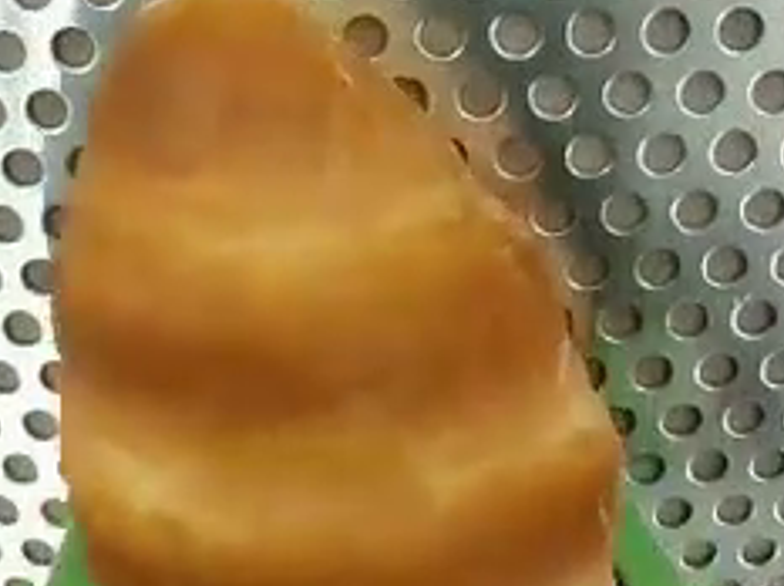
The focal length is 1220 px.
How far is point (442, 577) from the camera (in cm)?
9.7
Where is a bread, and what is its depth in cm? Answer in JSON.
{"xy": [338, 446], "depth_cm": 9.7}
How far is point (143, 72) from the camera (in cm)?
10.2
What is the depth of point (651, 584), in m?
0.12
